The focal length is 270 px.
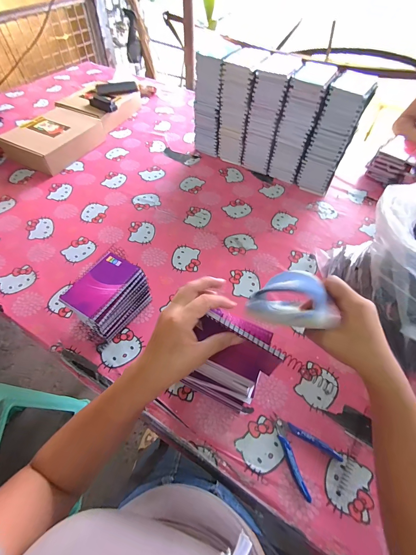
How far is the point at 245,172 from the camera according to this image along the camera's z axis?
2.997 feet

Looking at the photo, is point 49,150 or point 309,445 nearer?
point 309,445

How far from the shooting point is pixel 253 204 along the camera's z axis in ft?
2.700

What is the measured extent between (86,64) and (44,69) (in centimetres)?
21.4

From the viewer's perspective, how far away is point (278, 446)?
1.484 ft

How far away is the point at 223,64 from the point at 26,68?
1.155m

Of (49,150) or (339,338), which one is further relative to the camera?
(49,150)

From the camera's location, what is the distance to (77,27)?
4.639ft

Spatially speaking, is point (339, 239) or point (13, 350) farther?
point (13, 350)

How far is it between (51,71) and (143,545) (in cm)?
190.4

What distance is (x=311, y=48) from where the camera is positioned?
4.698 feet

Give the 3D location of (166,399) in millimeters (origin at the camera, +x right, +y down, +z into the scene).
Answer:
(-76, 226, 492)

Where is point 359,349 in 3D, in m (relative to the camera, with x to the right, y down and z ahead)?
(0.160, 0.076, 0.282)

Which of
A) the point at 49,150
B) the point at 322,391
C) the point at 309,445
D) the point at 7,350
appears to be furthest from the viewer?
the point at 7,350

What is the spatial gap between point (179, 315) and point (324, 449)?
378 millimetres

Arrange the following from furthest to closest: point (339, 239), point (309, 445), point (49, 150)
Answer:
point (49, 150) > point (339, 239) > point (309, 445)

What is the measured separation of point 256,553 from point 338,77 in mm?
944

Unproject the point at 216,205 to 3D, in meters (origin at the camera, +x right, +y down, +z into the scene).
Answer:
(0.027, -0.218, 0.810)

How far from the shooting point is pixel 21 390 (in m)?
0.802

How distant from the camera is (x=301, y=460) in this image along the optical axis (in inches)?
17.46

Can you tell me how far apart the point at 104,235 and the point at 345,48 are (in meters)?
1.624

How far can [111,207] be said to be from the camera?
797 millimetres

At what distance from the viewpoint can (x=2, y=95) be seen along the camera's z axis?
1.198m
